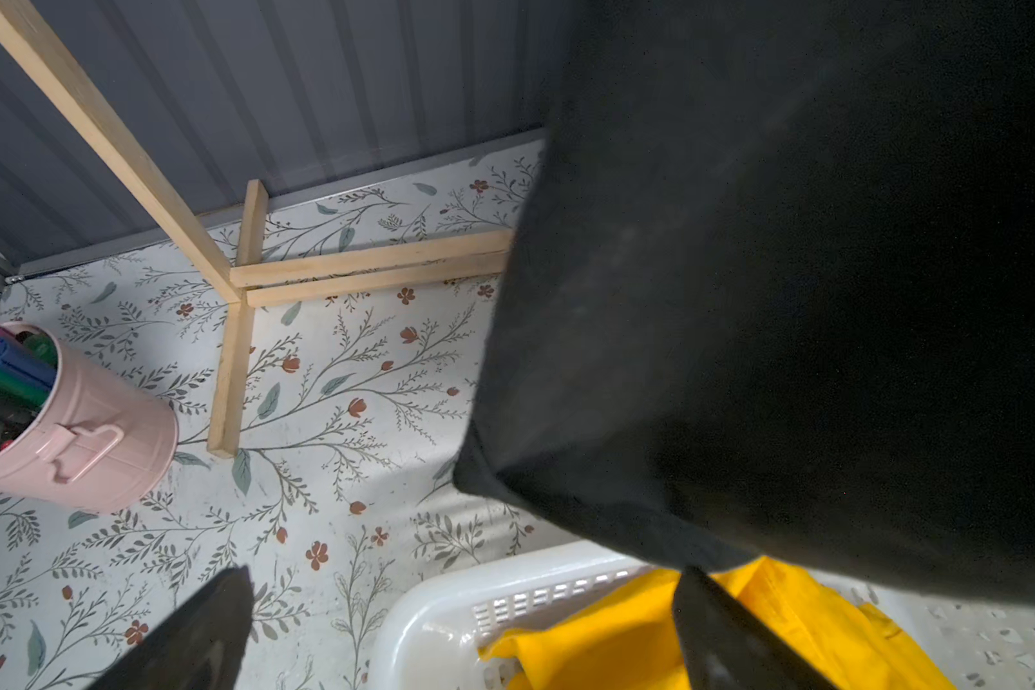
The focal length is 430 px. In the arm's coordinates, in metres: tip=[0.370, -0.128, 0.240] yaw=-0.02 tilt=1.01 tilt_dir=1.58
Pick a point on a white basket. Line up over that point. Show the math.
White basket: pixel (441, 613)
Where the gripper would land: (471, 604)
Error right in the picture ≈ -0.014 m
Error up in the picture ≈ -0.003 m
Picture right, in the arm's axes = (cos(yaw), sin(yaw)) = (cos(-0.02), sin(-0.02)) = (1.000, -0.020)
Picture up, in the arm's axes = (-sin(yaw), cos(yaw)) = (0.020, 1.000)
Move = error right × picture right + error up × picture up = -0.014 × (1.000, -0.020) + (-0.003) × (0.020, 1.000) = (-0.014, -0.003) m
Target = tip + move = (0.370, -0.128) + (-0.014, -0.003) = (0.356, -0.131) m
Length of the move = √((-0.014)² + (-0.003)²) = 0.014 m
Already lined up (within 0.02 m)? 0.014 < 0.02, so yes
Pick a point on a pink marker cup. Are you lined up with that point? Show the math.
Pink marker cup: pixel (93, 440)
Where the gripper would land: (471, 604)
Error right in the picture ≈ -0.239 m
Error up in the picture ≈ 0.085 m
Picture right, in the arm's axes = (cos(yaw), sin(yaw)) = (cos(-0.02), sin(-0.02)) = (1.000, -0.020)
Picture up, in the arm's axes = (-sin(yaw), cos(yaw)) = (0.020, 1.000)
Move = error right × picture right + error up × picture up = -0.239 × (1.000, -0.020) + 0.085 × (0.020, 1.000) = (-0.237, 0.090) m
Target = tip + move = (0.370, -0.128) + (-0.237, 0.090) = (0.133, -0.038) m
Length of the move = √((-0.237)² + 0.090²) = 0.254 m
Lined up (within 0.02 m)? 0.254 ≥ 0.02, so no
